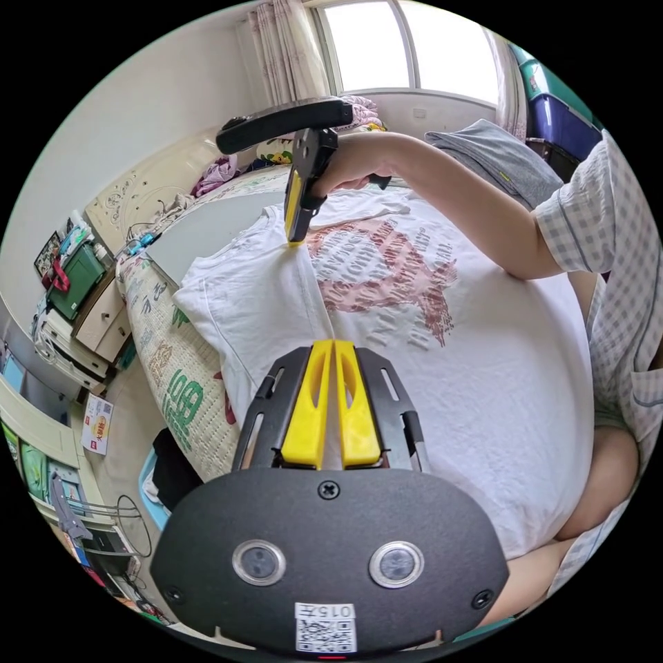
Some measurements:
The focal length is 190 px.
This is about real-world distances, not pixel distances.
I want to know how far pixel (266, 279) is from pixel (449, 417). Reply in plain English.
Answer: Pixel (449, 417) lies at a distance from pixel (266, 279) of about 0.308 meters.
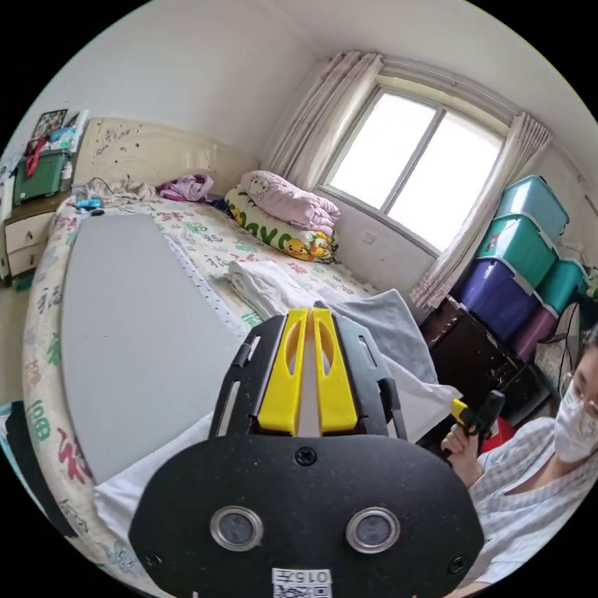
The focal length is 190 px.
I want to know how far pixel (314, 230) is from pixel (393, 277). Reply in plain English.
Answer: Pixel (393, 277) lies at a distance from pixel (314, 230) of about 0.895 meters.
